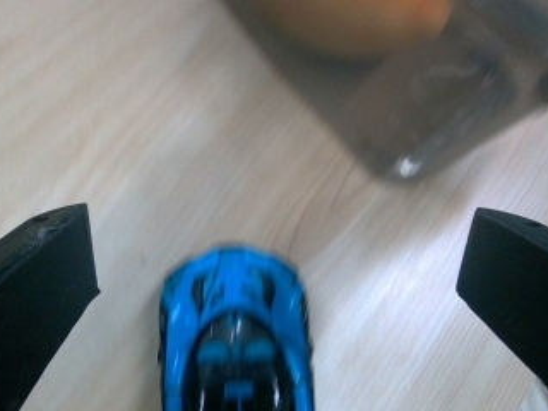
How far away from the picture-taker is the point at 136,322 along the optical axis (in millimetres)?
179

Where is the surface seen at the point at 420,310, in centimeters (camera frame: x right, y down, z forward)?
(7.4, 5.4, 19.6)

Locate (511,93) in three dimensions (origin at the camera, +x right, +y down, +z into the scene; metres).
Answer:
(0.148, -0.070, 0.245)

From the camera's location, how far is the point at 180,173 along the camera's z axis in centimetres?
20.6

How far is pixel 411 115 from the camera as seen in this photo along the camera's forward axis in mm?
233

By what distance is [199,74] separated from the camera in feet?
0.745

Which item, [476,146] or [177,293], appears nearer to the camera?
[177,293]

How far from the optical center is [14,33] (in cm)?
22.5

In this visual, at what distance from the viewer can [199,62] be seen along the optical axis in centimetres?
23.0

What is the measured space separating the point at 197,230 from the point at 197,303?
0.048 meters

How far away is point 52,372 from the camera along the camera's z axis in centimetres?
16.7

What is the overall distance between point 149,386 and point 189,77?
17.4cm

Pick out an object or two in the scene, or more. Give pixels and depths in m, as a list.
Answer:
- car [235,341]: 0.151 m

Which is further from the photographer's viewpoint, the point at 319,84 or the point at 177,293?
the point at 319,84

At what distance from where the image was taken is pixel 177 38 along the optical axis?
234mm

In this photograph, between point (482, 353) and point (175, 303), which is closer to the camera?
point (175, 303)

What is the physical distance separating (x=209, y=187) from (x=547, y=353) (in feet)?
0.531

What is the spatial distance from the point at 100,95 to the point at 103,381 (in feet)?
0.524
